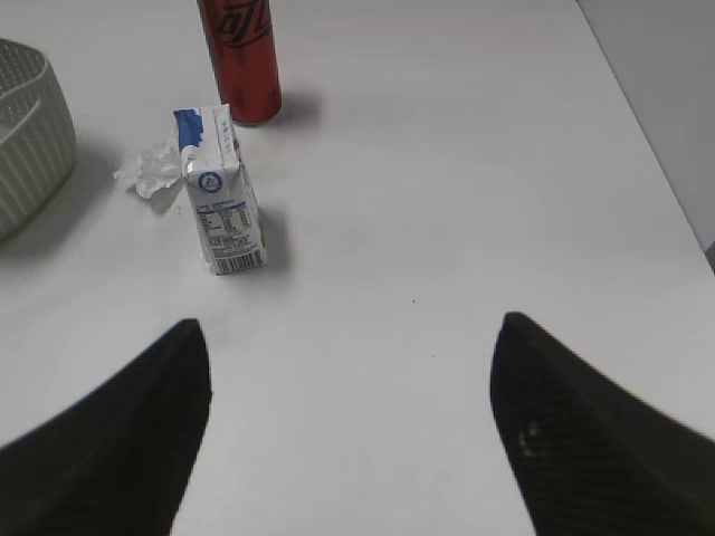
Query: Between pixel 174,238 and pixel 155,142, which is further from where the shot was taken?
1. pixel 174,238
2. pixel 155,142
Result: 2.
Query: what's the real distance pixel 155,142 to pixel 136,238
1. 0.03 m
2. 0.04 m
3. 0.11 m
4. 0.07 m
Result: 3.
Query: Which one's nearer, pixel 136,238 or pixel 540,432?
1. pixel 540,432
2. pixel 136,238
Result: 1.
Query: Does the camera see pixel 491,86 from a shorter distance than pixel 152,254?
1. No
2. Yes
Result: 1.
